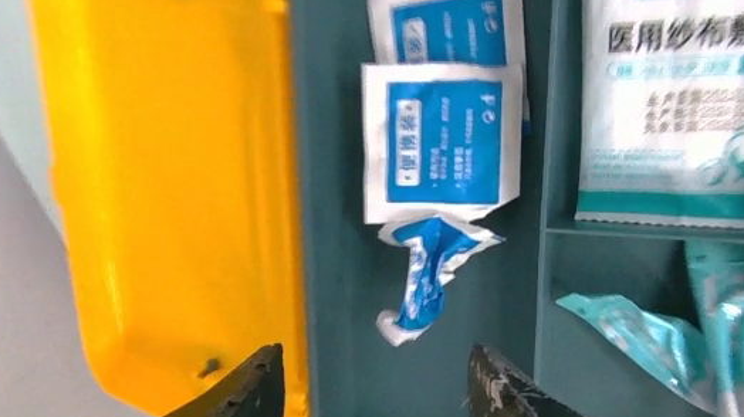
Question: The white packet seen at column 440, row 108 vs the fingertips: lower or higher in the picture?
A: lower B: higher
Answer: B

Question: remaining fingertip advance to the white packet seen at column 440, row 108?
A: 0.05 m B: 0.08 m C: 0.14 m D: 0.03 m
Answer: B

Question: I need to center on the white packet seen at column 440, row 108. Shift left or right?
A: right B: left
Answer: A

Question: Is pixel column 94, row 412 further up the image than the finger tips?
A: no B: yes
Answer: A

